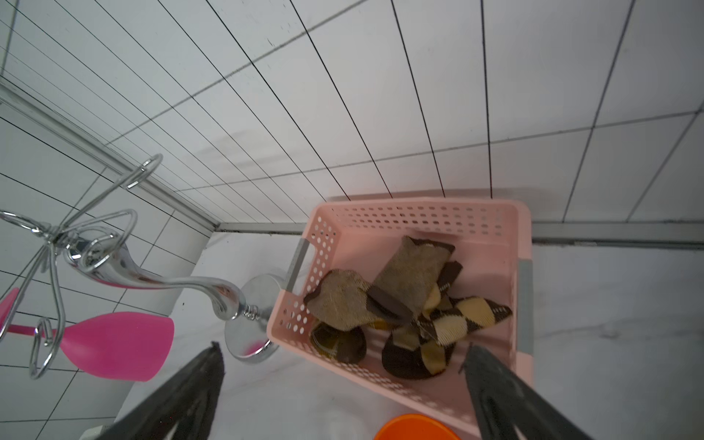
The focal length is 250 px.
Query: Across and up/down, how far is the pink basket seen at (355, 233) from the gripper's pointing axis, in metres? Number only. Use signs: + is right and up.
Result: (0.022, -0.133)
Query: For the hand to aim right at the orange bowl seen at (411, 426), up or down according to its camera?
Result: down
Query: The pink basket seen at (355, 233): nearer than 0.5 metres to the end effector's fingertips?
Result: Yes
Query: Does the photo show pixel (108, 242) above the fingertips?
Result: Yes
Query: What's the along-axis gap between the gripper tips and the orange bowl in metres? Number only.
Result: 0.070
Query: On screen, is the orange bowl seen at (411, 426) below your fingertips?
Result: Yes
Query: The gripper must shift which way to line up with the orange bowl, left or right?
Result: right
